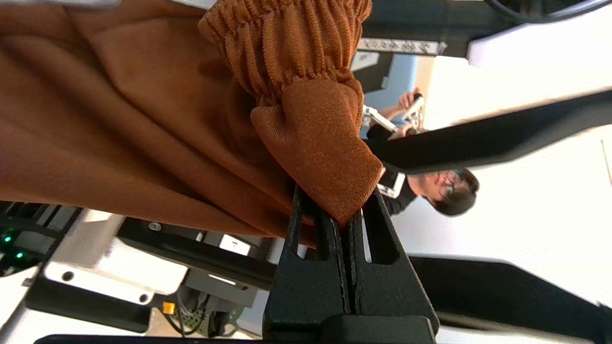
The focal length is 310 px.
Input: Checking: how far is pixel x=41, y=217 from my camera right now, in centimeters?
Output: About 72.0 cm from the camera.
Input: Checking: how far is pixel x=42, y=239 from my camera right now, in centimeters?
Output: About 74.5 cm from the camera.
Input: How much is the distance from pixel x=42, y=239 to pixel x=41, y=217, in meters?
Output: 0.065 m or so.
